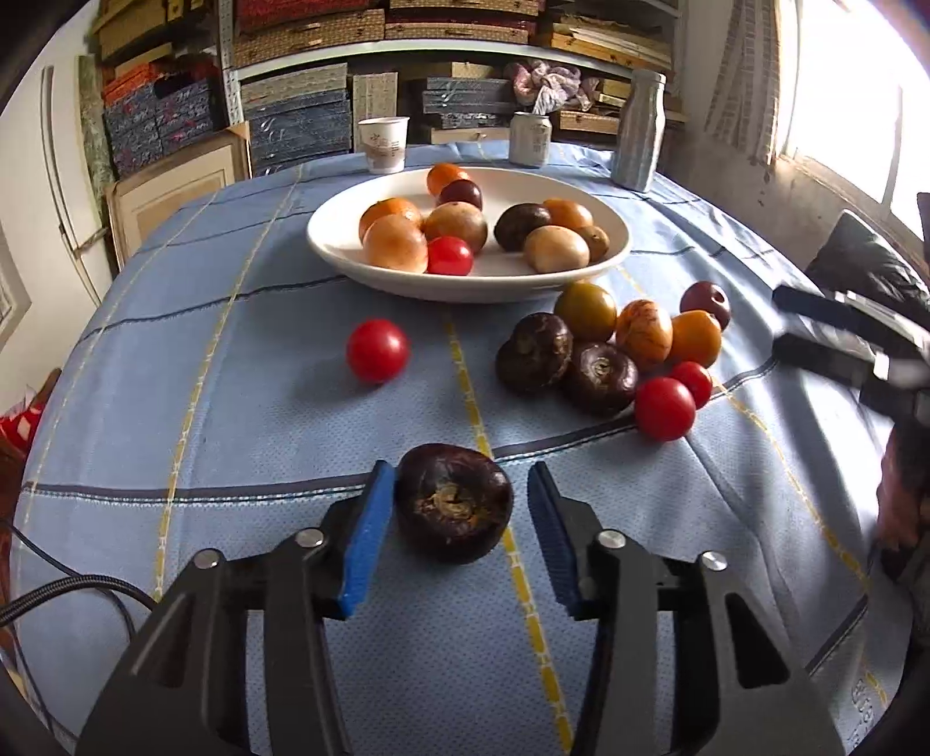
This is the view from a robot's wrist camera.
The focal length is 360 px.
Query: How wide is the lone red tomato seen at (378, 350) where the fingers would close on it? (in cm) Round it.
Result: I'd put it at 3 cm.
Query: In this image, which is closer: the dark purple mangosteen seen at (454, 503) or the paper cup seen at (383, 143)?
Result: Looks like the dark purple mangosteen.
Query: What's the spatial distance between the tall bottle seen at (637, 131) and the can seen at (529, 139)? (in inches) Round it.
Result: Just about 7 in.
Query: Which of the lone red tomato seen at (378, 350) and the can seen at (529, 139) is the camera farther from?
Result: The more distant is the can.
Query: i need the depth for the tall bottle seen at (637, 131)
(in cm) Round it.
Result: Roughly 39 cm from the viewpoint.
